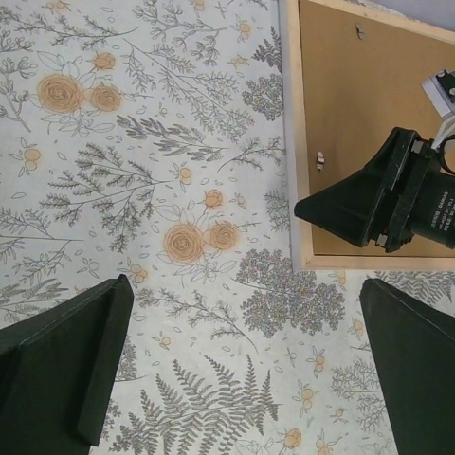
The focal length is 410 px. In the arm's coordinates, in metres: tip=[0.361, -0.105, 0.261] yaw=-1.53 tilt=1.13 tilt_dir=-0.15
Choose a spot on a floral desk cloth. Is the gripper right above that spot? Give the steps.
Floral desk cloth: pixel (66, 152)
Spot straight below the gripper: (148, 305)
Gap right in the image ≈ -0.082 m
Gap up in the image ≈ 0.137 m
Image right, in the arm's axes = (cos(yaw), sin(yaw)) = (cos(-1.53), sin(-1.53)) = (0.041, -0.999)
Image up, in the arm's axes = (-sin(yaw), cos(yaw)) = (0.999, 0.041)
Move = gap right × image right + gap up × image up = -0.082 × (0.041, -0.999) + 0.137 × (0.999, 0.041) = (0.134, 0.088) m
Goal = tip + move = (0.361, -0.105) + (0.134, 0.088) = (0.495, -0.017) m
Distance to move = √(0.134² + 0.088²) = 0.160 m
Lined up (within 0.02 m)? 0.160 ≥ 0.02, so no
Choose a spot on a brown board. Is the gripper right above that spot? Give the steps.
Brown board: pixel (365, 75)
Spot straight below the gripper: (148, 305)
Gap right in the image ≈ 0.245 m
Gap up in the image ≈ 0.286 m
Image right, in the arm's axes = (cos(yaw), sin(yaw)) = (cos(-1.53), sin(-1.53)) = (0.041, -0.999)
Image up, in the arm's axes = (-sin(yaw), cos(yaw)) = (0.999, 0.041)
Move = gap right × image right + gap up × image up = 0.245 × (0.041, -0.999) + 0.286 × (0.999, 0.041) = (0.296, -0.233) m
Goal = tip + move = (0.361, -0.105) + (0.296, -0.233) = (0.657, -0.338) m
Distance to move = √(0.296² + (-0.233)²) = 0.377 m
Lined up (within 0.02 m)? 0.377 ≥ 0.02, so no
